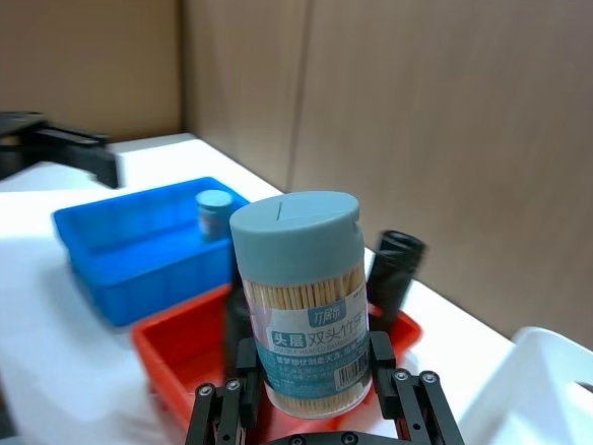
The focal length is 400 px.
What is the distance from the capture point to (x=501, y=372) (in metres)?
0.34

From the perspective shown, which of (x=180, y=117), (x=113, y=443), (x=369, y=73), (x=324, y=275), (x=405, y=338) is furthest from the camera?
(x=180, y=117)

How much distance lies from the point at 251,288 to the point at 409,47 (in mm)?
479

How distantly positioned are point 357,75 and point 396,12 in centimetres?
9.9

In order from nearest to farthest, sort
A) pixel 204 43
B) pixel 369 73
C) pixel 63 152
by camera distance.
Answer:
pixel 63 152 < pixel 369 73 < pixel 204 43

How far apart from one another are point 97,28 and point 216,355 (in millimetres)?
688

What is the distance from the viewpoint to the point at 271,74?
71.8cm

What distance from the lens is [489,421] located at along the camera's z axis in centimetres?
39.0

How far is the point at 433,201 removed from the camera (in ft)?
1.79

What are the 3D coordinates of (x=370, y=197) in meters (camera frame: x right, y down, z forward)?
(0.116, -0.039, 0.628)

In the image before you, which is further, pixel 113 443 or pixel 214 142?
pixel 214 142

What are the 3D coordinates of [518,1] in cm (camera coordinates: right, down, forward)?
(23.0, -22.9, 40.7)

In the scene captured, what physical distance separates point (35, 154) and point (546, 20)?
462mm

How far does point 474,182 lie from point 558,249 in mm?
121

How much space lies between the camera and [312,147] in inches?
27.32

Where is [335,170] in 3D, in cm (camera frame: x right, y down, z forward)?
(6.5, -8.7, 66.7)

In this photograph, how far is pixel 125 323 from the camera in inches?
18.12

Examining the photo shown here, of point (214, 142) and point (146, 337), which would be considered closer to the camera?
point (146, 337)

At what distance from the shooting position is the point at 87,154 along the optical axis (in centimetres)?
22.4

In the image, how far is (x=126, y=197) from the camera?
0.56 meters

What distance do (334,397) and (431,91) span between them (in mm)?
459

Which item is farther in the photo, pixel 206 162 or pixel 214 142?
pixel 214 142

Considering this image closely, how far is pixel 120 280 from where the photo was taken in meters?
0.42
